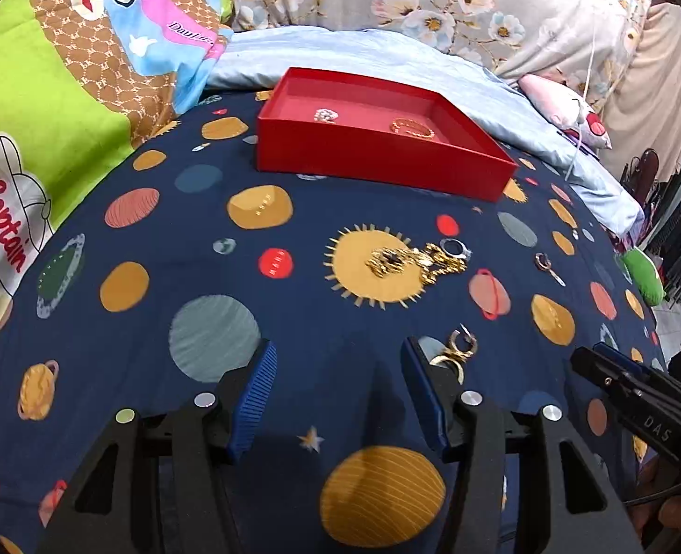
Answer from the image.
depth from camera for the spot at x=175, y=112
Approximately 11.7 inches.
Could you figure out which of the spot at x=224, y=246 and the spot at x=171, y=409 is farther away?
It would be the spot at x=224, y=246.
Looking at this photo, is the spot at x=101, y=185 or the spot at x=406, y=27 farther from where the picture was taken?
the spot at x=406, y=27
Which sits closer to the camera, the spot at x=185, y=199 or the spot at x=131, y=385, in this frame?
It's the spot at x=131, y=385.
